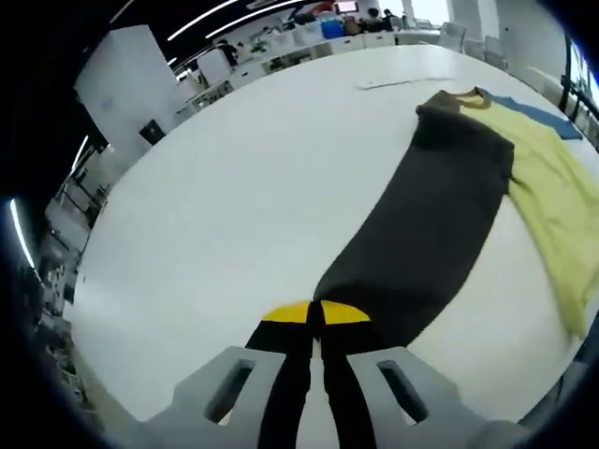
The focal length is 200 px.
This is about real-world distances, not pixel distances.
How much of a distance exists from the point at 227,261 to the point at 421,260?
0.191 meters

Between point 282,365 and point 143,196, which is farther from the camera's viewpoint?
point 143,196

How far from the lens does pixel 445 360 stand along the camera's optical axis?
0.091 metres

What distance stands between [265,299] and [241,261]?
0.053 meters

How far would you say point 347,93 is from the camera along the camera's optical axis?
1.194 ft

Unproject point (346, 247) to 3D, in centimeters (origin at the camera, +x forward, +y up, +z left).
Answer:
(16.9, -2.6, -3.2)

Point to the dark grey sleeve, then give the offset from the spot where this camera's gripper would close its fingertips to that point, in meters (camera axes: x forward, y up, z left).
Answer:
[425,234], offset (0.019, 0.037, -0.097)

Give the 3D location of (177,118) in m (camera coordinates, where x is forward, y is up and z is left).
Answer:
(1.927, 1.295, 1.730)

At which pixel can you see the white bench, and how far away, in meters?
[234,206], 0.253 meters

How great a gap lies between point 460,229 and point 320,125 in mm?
262

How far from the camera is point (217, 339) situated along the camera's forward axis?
0.153 metres

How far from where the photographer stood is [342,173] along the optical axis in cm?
22.7

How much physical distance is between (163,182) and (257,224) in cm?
39.5

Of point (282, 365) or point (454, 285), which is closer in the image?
point (282, 365)

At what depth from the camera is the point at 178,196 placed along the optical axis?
0.332 metres

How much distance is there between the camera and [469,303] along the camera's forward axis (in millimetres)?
108

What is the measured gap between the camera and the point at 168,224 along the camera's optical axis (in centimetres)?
29.1

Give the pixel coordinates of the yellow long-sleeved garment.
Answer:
(551, 201)

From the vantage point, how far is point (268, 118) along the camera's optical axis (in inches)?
15.55

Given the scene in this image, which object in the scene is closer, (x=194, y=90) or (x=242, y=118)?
(x=242, y=118)
